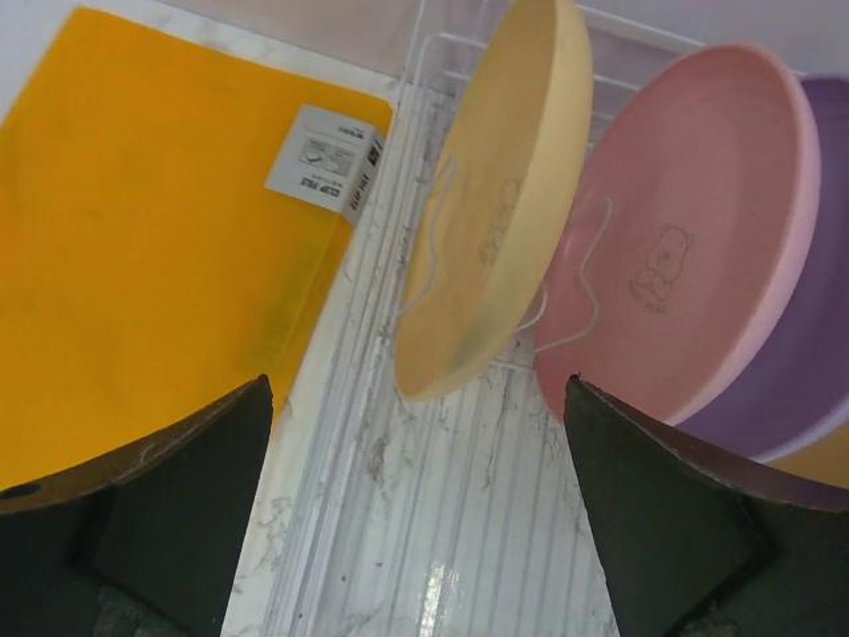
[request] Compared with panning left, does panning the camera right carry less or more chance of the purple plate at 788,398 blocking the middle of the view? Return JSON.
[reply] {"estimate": "more"}
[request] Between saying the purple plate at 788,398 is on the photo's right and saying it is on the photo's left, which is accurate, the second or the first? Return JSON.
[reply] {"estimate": "the first"}
